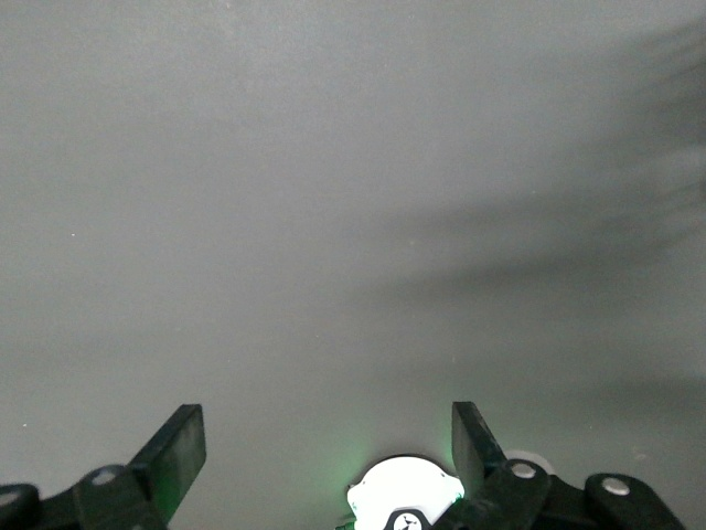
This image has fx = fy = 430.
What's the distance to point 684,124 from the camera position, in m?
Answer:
0.483 meters
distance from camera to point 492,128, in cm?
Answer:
49.0 centimeters
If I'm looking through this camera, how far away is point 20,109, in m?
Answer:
0.495 meters
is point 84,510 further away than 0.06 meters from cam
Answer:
Yes
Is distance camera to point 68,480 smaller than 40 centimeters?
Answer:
No
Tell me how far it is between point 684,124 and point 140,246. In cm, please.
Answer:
66.9 centimeters
